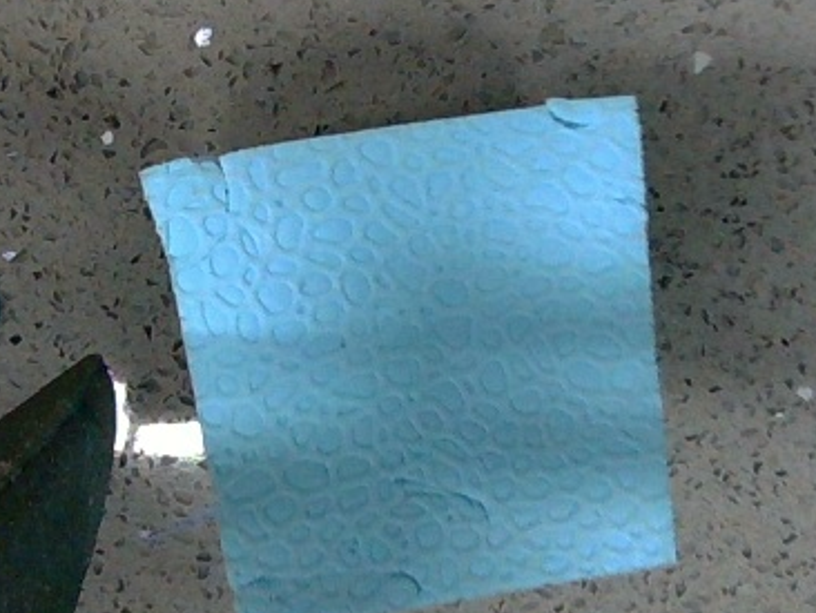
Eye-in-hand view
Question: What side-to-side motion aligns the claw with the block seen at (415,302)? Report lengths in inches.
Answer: Probably 0.3 inches left.

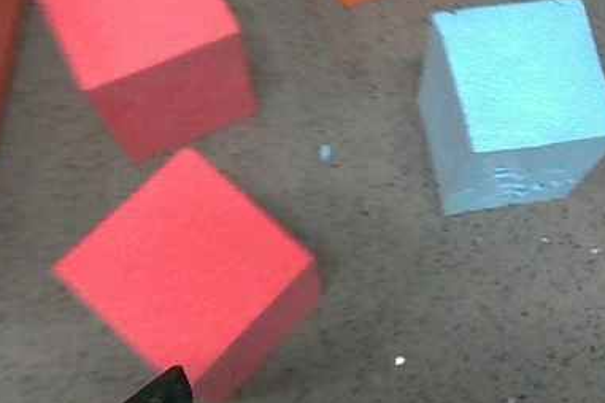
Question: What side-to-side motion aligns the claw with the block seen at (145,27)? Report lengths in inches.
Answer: Probably 3.9 inches left.

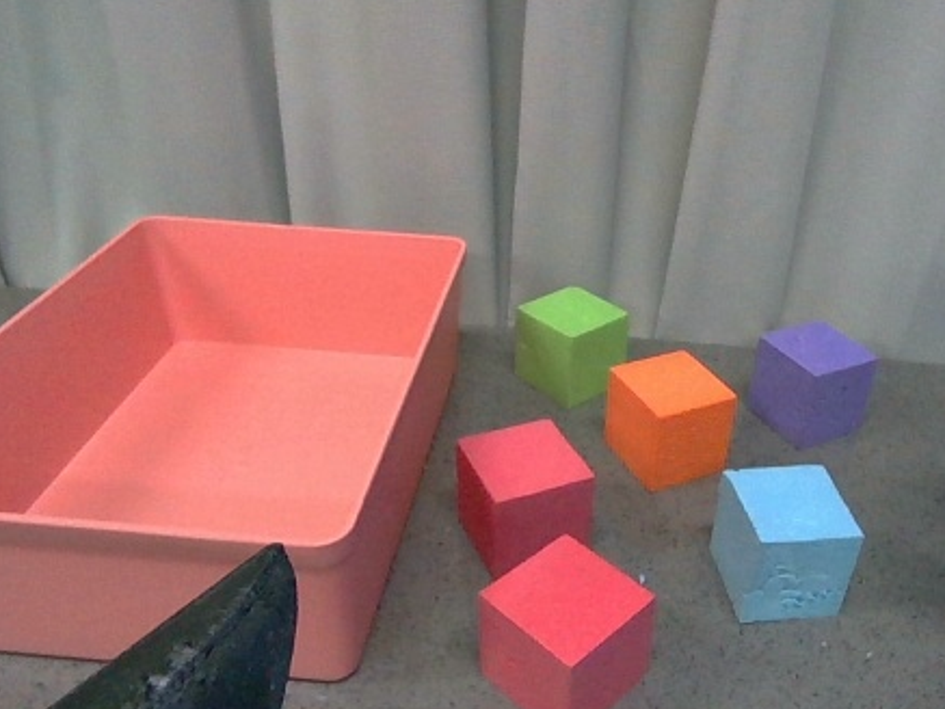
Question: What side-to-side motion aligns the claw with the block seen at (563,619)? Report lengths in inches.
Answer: Probably 0.5 inches left.

